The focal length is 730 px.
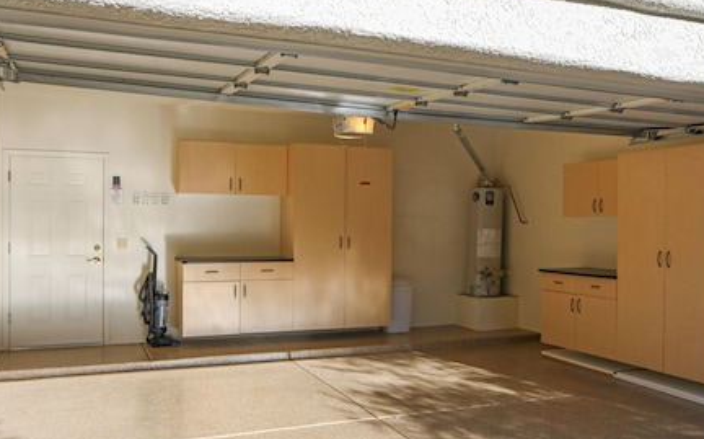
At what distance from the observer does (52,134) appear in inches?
322

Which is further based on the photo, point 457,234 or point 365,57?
point 457,234

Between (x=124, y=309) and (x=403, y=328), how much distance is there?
3.37 meters

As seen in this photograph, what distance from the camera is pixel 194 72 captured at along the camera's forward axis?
4.93 m

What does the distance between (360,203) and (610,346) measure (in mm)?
3394

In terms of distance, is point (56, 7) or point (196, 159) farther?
point (196, 159)

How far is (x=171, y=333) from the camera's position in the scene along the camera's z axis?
8646mm

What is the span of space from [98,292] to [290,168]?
256 centimetres

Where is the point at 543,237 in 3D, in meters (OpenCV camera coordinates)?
(2.45, 0.23, 9.18)

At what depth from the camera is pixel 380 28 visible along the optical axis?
7.81 ft

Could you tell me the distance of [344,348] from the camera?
323 inches

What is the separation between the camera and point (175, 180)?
8.63 m

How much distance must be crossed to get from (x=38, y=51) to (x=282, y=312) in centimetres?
462

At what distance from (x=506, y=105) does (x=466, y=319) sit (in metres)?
4.53

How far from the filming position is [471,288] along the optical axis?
9.82 meters

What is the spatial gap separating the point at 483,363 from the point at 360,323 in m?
1.78

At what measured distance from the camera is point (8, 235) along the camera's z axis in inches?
316

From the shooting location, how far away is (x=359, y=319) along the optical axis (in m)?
8.92

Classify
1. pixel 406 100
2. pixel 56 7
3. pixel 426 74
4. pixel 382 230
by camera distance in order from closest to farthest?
pixel 56 7 < pixel 426 74 < pixel 406 100 < pixel 382 230

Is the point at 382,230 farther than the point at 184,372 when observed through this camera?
Yes

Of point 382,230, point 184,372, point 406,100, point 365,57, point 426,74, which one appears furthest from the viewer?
point 382,230

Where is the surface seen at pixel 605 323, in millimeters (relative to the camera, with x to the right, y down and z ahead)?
(2553, 1049, 7152)

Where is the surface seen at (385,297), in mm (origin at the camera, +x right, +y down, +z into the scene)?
(418, 973, 9030)
